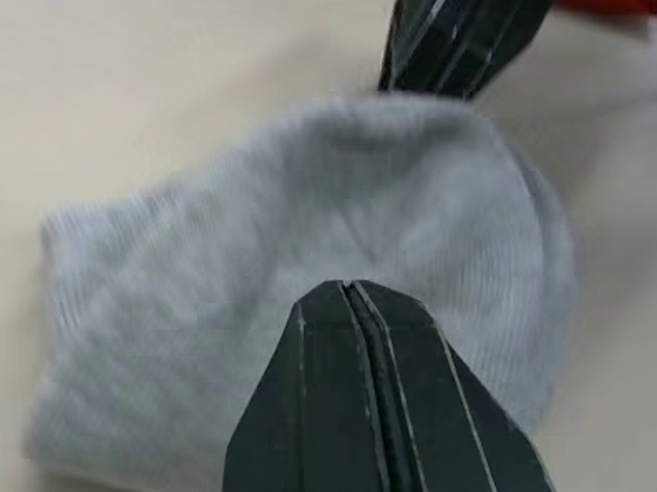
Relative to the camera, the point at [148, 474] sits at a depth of 10.6 centimetres.
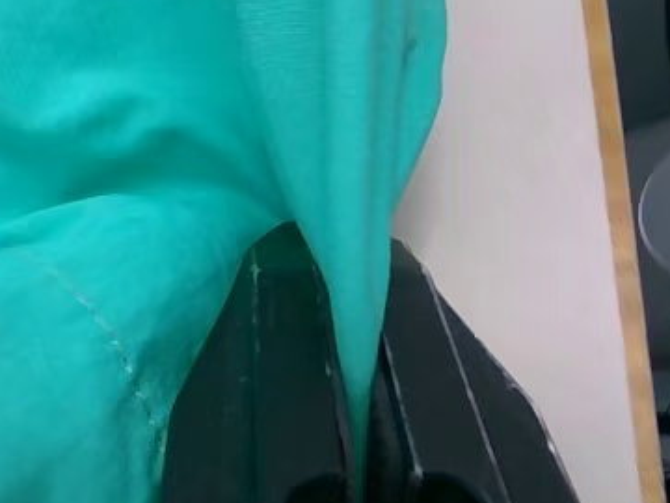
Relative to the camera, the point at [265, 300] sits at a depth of 6.8 centimetres.
